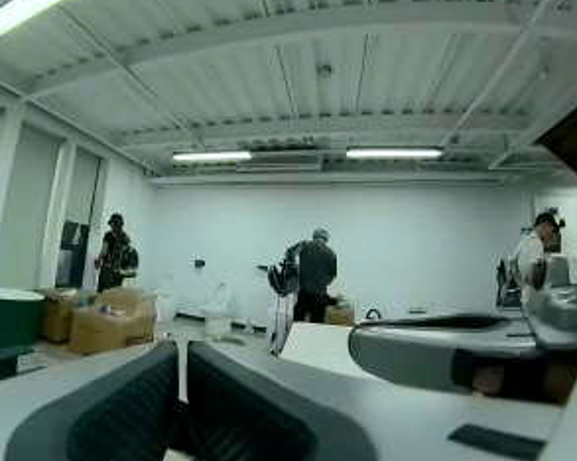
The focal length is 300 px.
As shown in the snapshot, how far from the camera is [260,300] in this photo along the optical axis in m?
4.823

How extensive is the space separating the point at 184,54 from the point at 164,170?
3272 millimetres

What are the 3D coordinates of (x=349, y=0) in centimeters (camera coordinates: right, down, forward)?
(53.1, -153.6, 180.5)

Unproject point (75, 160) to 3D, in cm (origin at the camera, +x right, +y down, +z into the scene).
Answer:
(-298.3, -98.4, 342.7)

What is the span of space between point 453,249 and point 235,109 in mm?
3722

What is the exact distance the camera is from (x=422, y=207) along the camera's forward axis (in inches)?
185.58

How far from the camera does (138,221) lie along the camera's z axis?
4.793 m

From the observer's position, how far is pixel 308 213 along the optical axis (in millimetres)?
4901

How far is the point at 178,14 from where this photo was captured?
1776 mm

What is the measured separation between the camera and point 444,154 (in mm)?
4438

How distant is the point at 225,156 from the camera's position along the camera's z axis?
12.887ft

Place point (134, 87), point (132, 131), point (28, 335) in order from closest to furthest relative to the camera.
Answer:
point (28, 335) → point (134, 87) → point (132, 131)

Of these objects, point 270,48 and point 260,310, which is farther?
point 260,310

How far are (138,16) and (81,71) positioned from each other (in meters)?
0.929

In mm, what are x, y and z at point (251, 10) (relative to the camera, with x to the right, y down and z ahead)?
(-167, -1581, 1846)

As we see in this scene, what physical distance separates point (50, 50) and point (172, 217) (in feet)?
11.871

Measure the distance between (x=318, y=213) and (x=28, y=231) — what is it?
4176 mm

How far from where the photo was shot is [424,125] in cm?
338.5

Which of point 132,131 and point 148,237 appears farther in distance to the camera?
point 148,237

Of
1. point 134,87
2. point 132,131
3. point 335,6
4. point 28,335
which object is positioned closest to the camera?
point 335,6

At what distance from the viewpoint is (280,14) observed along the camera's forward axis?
74.29 inches

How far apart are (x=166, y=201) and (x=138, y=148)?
130.2 cm
